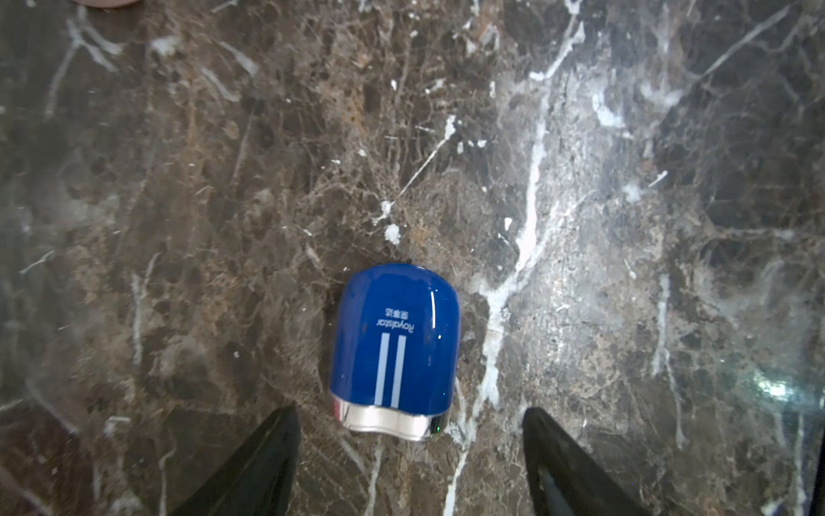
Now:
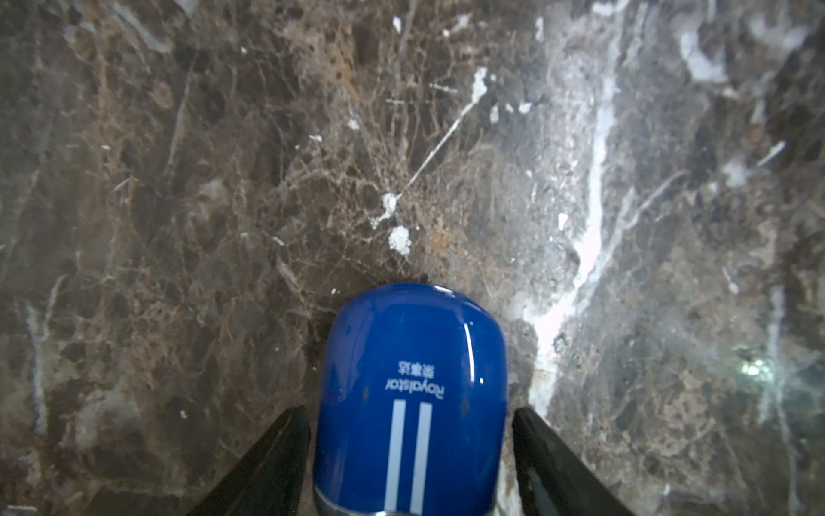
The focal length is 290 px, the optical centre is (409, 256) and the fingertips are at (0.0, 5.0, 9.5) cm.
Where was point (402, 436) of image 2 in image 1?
[386, 357]
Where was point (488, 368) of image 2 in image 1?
[445, 317]
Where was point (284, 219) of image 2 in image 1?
[312, 217]
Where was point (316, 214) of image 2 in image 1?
[334, 214]
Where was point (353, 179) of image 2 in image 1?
[361, 190]
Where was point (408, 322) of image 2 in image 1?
[393, 284]
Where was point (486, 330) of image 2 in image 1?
[446, 293]
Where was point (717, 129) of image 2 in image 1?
[618, 160]
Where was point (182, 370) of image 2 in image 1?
[237, 323]
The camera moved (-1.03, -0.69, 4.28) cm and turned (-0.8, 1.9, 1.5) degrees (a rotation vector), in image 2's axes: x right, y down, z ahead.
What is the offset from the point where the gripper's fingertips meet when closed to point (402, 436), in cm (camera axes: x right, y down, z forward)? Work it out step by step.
Match in image 1: (386, 357)
Lens distortion: small
Corrected for the turn = (386, 357) rotated by (0.8, -1.9, -1.5) degrees = (379, 353)
Shift in y = 353 − 436 = -83 px
Pixels from centre = 353 − 256 = 97 px
Depth = (focal length × move down − pixels from centre × move ahead) ÷ shift = (290 × (-0.69) − 97 × 4.28) ÷ (-83) = (-200.1 − 415.16) ÷ (-83) = -615.26 ÷ (-83) = 7.4 cm
Right of the camera ≈ -0.2 cm
Down from the camera ≈ 4.3 cm
Offset = (right, down, depth) − fingertips = (-0.2, 4.3, 7.4) − (0.0, 5.0, 9.5) = (-0.2, -0.7, -2.1) cm
Between the fingers? maybe
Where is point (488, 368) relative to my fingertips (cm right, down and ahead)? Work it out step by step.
Match in image 1: (445, 317)
Lens distortion: small
Corrected for the turn = (445, 317) rotated by (0.8, -1.9, -1.5) degrees = (437, 312)
Shift in y = 312 − 368 = -56 px
Pixels from centre = 312 − 256 = 56 px
Depth = (focal length × move down − pixels from centre × move ahead) ÷ shift = (290 × (-0.69) − 56 × 4.28) ÷ (-56) = (-200.1 − 239.68) ÷ (-56) = -439.78 ÷ (-56) = 7.9 cm
Right of the camera = (x − centre x) × depth ÷ focal length = (488 − 409) × 7.9 ÷ 290 = 2.2 cm
Down from the camera = (y − centre y) × depth ÷ focal length = (368 − 256) × 7.9 ÷ 290 = 3.1 cm
Offset = (right, down, depth) − fingertips = (2.2, 3.1, 7.9) − (0.0, 5.0, 9.5) = (2.2, -1.9, -1.6) cm
Between the fingers? no
